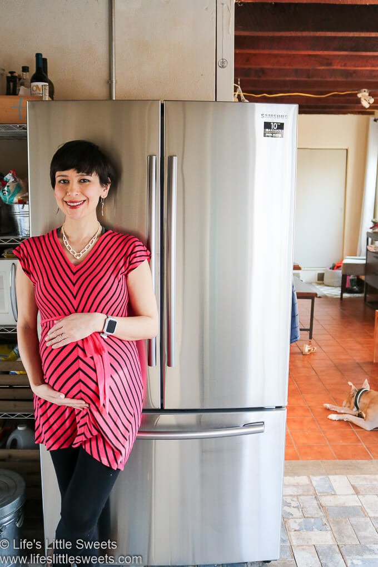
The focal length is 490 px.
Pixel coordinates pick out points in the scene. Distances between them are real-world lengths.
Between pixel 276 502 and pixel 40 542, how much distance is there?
3.40 ft

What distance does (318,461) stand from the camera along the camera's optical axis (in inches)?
114

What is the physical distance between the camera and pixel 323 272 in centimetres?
909

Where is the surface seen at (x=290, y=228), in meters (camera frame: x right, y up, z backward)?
(0.37, 0.20, -1.80)

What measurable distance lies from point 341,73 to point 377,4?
6.13ft

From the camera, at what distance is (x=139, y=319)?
1.60 m

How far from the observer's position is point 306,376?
4266mm

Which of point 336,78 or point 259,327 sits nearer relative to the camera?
point 259,327

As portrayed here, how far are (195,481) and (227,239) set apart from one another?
3.10ft

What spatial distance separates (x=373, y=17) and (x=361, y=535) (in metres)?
3.31

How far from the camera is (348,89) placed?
5.89 meters

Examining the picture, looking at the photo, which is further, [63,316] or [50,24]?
[50,24]

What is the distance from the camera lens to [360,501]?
8.16ft

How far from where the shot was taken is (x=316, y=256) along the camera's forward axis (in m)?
9.08

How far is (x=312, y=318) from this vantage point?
16.8ft

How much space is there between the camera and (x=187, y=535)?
193cm

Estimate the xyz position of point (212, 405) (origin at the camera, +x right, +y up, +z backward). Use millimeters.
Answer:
(90, -466, -1860)

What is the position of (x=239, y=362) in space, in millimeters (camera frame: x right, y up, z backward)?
(191, -298, -1845)

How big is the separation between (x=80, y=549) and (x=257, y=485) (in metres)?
0.71

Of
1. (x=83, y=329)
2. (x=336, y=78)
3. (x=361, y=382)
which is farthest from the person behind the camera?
(x=336, y=78)

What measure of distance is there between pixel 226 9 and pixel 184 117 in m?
0.80

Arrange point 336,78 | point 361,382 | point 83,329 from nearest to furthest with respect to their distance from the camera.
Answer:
point 83,329, point 361,382, point 336,78

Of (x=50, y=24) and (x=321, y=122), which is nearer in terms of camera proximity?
(x=50, y=24)
